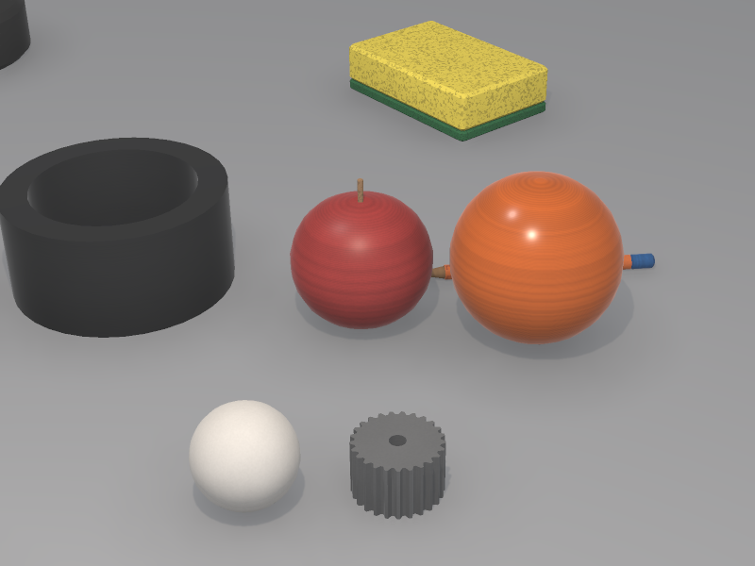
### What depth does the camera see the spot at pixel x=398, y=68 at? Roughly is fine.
approx. 758 mm

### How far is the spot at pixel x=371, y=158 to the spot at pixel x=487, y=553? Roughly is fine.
approx. 315 mm

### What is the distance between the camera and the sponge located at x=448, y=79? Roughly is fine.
approx. 740 mm

